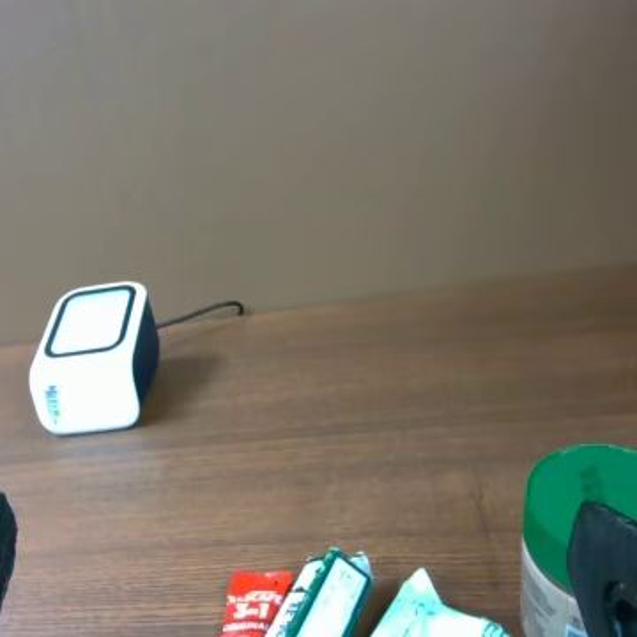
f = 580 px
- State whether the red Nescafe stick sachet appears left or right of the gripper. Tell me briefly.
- Going by the photo, left.
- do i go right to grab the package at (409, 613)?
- Yes
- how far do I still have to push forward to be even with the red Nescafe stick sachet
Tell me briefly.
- About 13.1 centimeters, forward only.
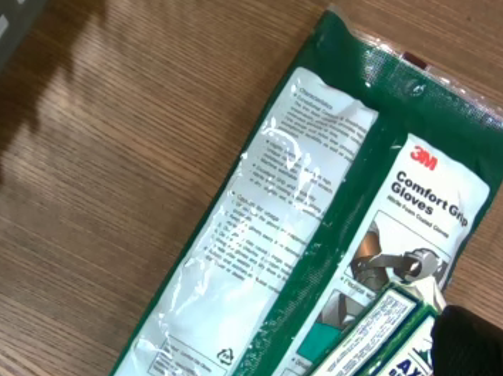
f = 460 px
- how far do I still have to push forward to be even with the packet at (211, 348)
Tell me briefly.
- About 9.6 centimeters, forward only.
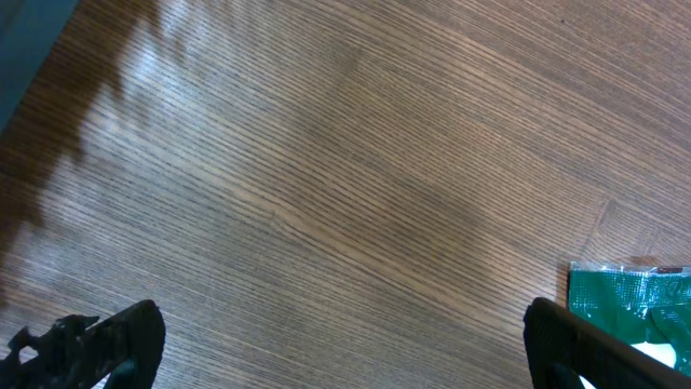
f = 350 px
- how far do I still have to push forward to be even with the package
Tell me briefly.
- About 8.4 centimeters, forward only.
